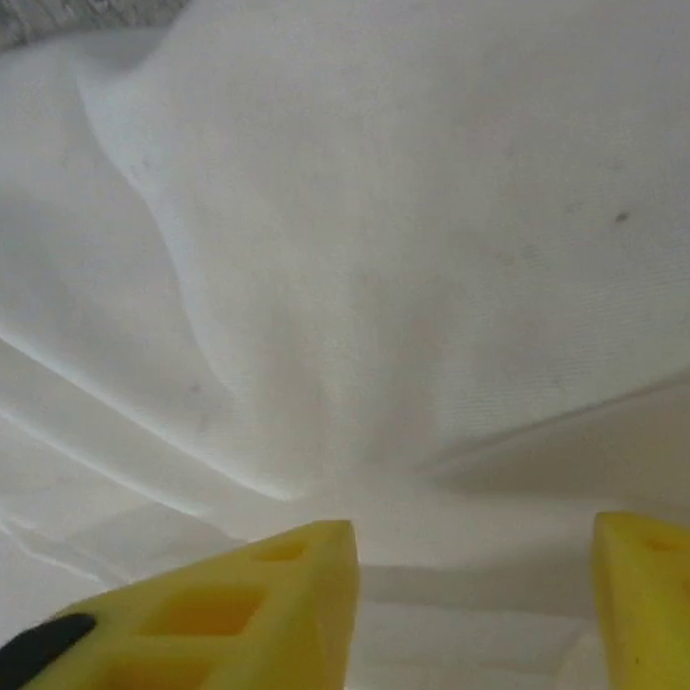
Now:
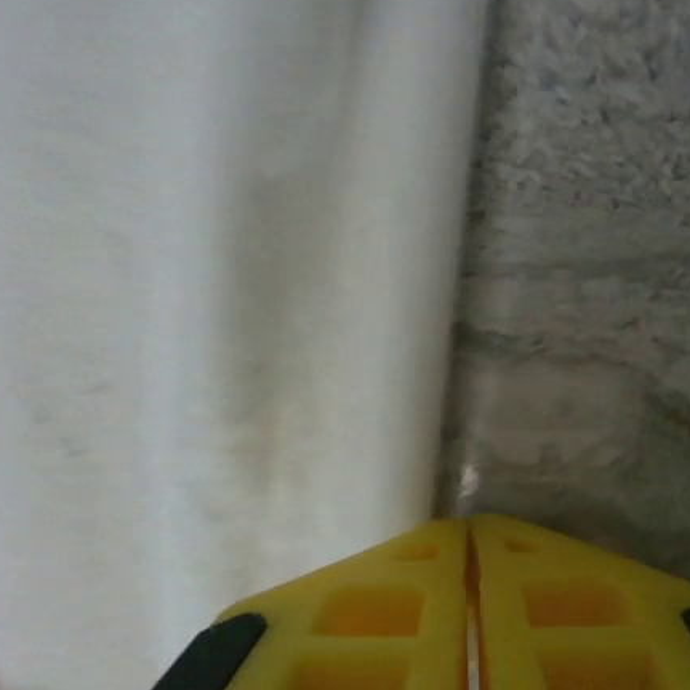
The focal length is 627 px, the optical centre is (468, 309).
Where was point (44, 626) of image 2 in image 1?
[23, 573]
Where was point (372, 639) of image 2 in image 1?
on the gripper
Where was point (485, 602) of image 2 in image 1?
on the gripper
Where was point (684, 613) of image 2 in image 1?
on the gripper
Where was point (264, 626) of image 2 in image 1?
on the gripper
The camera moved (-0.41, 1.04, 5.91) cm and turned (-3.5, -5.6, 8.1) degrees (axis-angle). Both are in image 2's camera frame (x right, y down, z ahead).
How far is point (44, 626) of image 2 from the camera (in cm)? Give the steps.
Match in image 1: (23, 573)
Lens distortion: small
With the camera's turn undone = (23, 573) rotated by (3.5, 5.6, -8.1) degrees = (153, 566)
Shift in x = 153 − 44 = 109 px
Pixels from centre = 153 − 468 = -315 px
Depth = (focal length × move right − pixels from centre × move ahead) / shift = (627 × (-0.41) − (-315) × 5.91) / 109 = (-257.07 − (-1861.65)) / 109 = 1604.58 / 109 = 14.7 cm
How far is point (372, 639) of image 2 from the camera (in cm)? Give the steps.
Match in image 1: it moves with the camera, so can't triangulate
Depth by eye ≈ 6.0 cm
